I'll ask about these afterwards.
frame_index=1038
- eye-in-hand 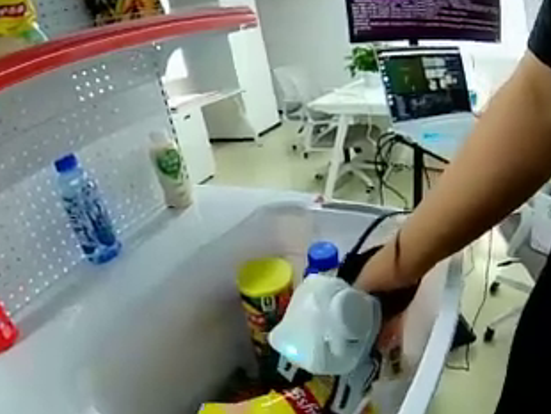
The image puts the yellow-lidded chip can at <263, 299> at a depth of 423 millimeters.
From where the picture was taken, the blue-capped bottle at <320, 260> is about 464 millimeters away.
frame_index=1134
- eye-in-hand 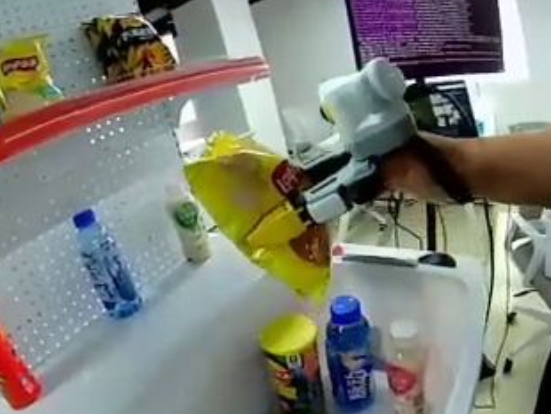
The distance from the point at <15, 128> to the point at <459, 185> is 439 millimeters.
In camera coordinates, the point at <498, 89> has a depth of 3726 millimeters.
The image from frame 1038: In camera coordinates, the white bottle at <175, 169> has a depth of 756 millimeters.
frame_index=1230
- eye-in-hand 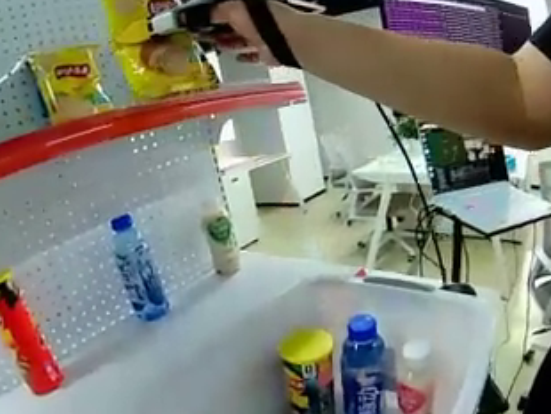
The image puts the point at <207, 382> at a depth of 420 millimeters.
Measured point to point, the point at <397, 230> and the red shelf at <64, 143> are 2943 millimeters apart.
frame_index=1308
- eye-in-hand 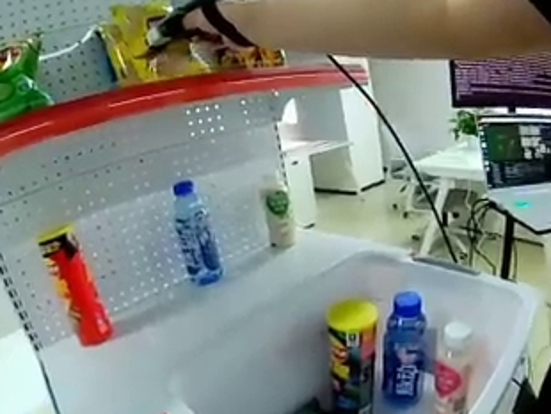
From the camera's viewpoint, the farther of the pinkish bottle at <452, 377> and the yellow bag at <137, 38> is the yellow bag.
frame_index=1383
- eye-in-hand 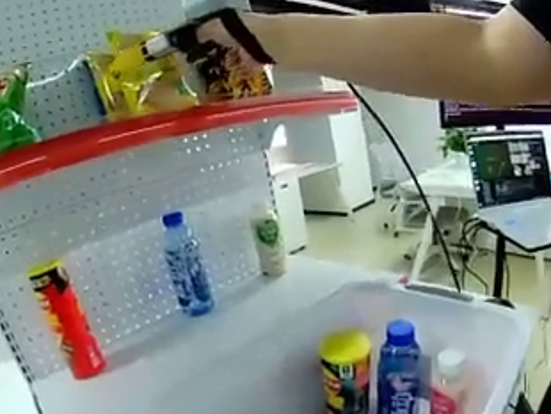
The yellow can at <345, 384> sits 441 millimeters from the camera.
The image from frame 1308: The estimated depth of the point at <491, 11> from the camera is 263 millimeters.
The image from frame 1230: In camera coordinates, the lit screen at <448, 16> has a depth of 852 millimeters.
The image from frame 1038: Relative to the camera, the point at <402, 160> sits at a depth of 3217 millimeters.
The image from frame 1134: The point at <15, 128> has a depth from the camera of 310 millimeters.
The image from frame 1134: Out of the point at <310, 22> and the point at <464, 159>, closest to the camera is the point at <464, 159>.
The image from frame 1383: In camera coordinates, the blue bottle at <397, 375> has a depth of 467 millimeters.
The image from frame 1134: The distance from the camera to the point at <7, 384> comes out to 409 millimeters.
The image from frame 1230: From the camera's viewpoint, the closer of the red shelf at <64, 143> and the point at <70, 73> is the red shelf at <64, 143>.
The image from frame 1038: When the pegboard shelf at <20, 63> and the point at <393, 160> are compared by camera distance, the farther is the point at <393, 160>.
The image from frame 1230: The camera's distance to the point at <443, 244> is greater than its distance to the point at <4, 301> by 2441 millimeters.
